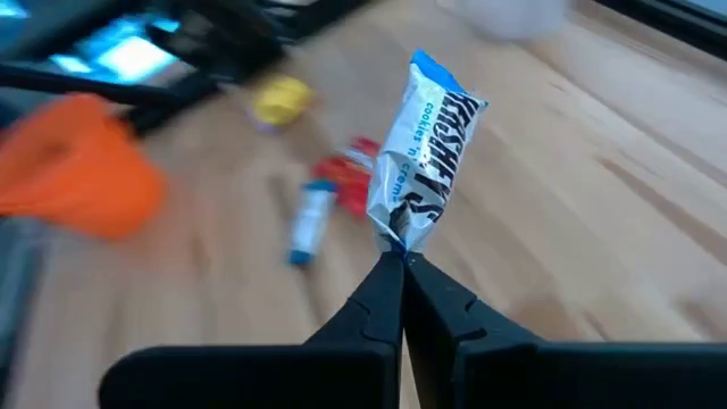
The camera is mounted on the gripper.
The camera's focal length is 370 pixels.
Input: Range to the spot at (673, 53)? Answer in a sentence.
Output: The camera is separated from the spot at (673, 53) by 32.8 cm.
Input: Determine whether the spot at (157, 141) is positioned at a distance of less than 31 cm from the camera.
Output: No.
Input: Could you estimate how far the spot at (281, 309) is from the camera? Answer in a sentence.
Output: The camera sees the spot at (281, 309) at a depth of 31.8 cm.
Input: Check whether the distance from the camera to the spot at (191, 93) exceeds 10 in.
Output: Yes.
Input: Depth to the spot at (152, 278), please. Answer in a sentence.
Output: The range from the camera to the spot at (152, 278) is 38.6 cm.
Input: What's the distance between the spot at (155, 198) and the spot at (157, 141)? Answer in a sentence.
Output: distance from the spot at (155, 198) to the spot at (157, 141) is roughly 12.4 cm
